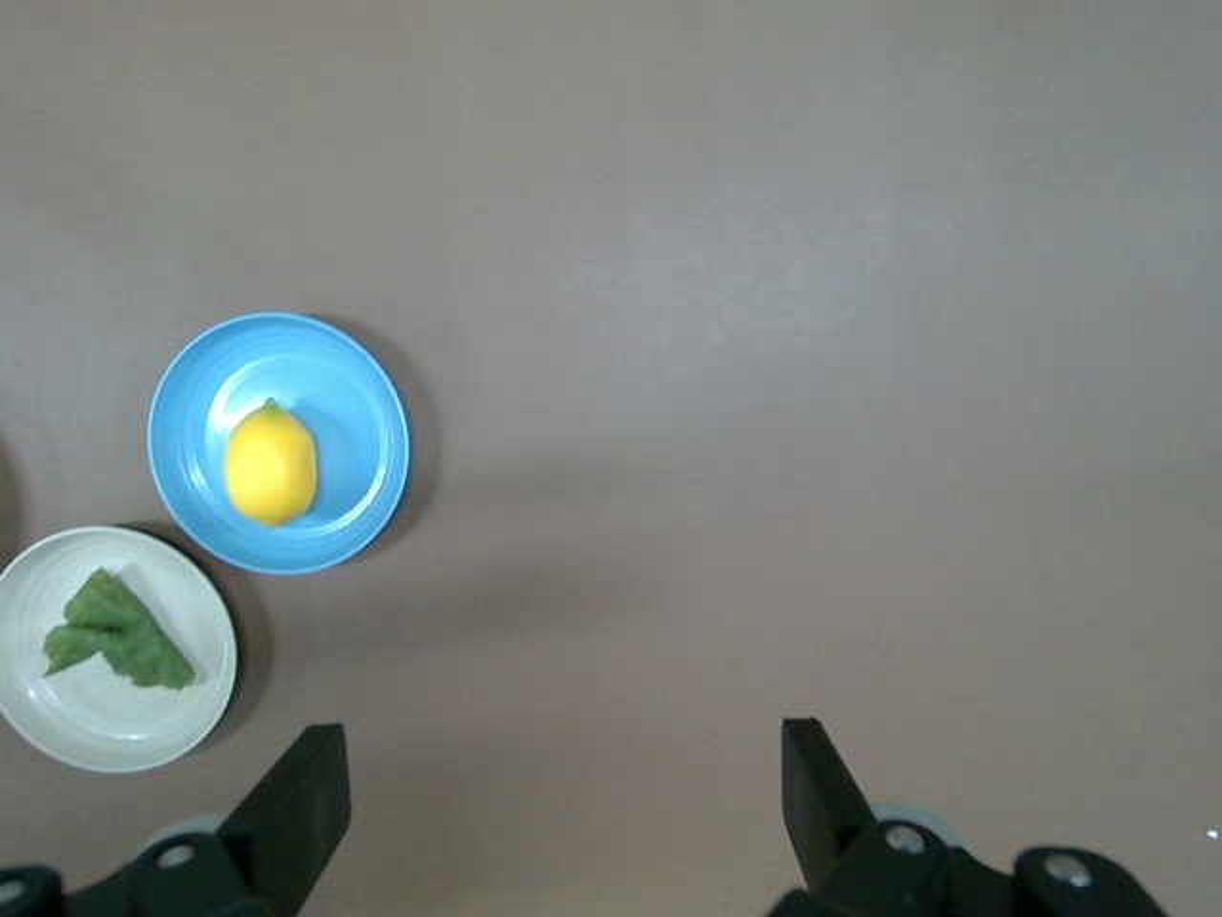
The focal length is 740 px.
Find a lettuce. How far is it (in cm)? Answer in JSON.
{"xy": [121, 637], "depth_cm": 58.2}
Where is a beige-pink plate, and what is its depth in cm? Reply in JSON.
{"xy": [75, 726], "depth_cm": 59.6}
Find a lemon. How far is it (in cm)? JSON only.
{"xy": [272, 465], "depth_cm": 51.6}
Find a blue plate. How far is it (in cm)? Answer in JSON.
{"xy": [354, 383], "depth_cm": 56.5}
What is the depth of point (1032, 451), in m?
0.58
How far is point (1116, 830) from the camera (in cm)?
61.6
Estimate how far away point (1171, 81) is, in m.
0.54
